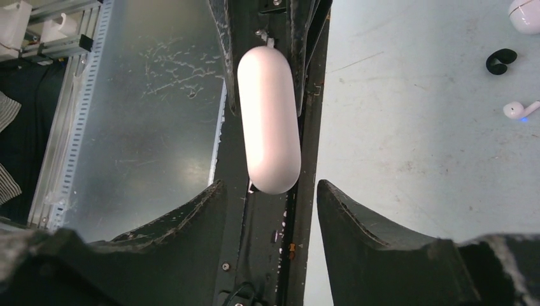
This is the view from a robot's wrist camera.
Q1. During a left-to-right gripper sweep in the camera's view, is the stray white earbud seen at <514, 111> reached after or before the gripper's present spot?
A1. after

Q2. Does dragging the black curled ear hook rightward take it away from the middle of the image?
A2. yes

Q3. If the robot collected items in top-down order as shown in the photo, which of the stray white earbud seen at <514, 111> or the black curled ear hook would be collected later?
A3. the stray white earbud

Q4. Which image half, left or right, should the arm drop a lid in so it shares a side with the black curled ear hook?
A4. right

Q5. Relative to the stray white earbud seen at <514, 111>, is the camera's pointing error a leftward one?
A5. yes

